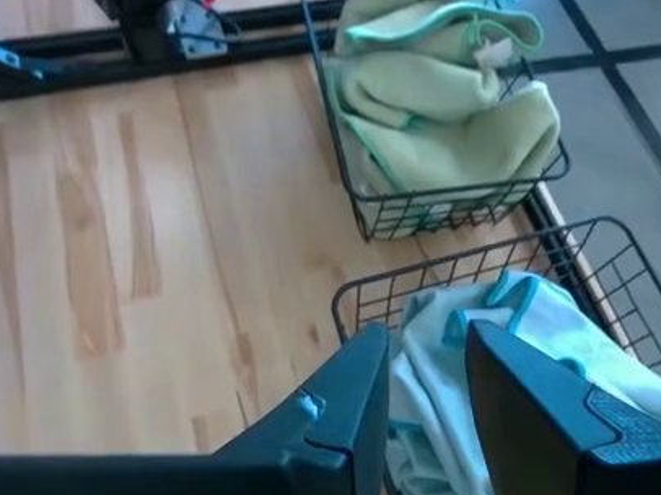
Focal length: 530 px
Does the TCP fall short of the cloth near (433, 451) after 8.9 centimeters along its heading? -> yep
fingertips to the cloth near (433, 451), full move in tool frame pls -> 2.2 centimeters right, 21.0 centimeters down, 21.7 centimeters forward
